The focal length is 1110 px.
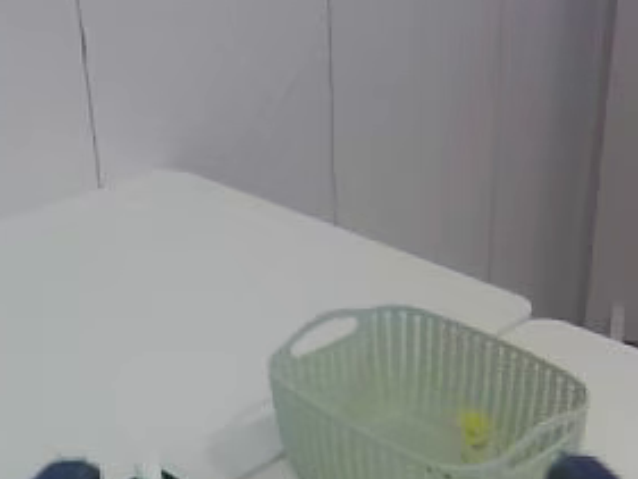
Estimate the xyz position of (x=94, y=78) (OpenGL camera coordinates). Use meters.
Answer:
(-0.268, 0.192, -1.324)

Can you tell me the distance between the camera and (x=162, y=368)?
975mm

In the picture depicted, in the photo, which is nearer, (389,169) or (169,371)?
(169,371)

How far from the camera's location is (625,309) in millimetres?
2193

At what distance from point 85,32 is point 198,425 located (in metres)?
0.590

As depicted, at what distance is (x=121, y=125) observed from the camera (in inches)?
53.99

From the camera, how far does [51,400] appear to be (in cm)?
92.9

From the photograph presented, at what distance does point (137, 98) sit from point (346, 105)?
1.187 ft

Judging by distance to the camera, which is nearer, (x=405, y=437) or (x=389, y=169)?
(x=405, y=437)

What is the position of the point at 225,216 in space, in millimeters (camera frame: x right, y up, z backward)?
(-108, 26, -1282)

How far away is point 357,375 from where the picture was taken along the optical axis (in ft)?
2.866

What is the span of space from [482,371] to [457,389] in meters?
0.030

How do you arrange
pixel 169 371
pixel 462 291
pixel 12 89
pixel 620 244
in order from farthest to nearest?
pixel 620 244 > pixel 12 89 > pixel 462 291 > pixel 169 371

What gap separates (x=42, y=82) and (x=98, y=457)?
571mm

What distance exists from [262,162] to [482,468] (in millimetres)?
924

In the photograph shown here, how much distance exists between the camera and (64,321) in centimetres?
105.9

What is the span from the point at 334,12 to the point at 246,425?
0.814 metres

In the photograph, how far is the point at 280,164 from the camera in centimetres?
157.1

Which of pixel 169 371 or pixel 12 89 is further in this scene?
pixel 12 89

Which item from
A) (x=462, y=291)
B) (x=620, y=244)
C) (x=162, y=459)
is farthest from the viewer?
(x=620, y=244)

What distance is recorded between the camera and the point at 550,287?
2.171m

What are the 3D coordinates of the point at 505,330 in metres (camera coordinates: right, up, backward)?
(0.169, -0.083, -1.015)

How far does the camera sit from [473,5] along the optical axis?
175.0cm
